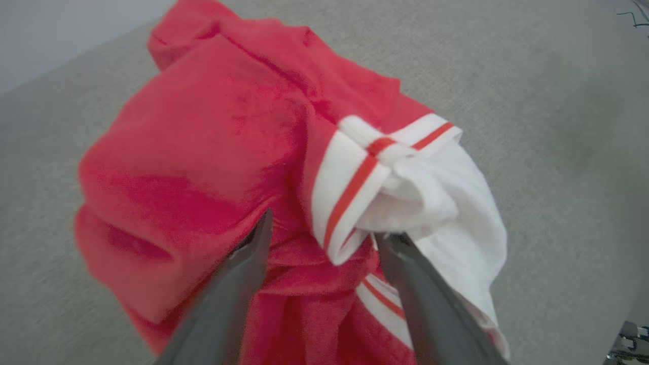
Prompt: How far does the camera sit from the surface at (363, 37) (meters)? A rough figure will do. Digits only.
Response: 0.21

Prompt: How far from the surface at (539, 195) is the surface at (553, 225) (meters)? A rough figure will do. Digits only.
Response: 0.02

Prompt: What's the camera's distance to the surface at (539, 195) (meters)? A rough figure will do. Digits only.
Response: 0.18

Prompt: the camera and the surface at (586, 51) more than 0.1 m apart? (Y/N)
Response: Y

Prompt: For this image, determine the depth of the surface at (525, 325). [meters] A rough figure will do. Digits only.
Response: 0.15

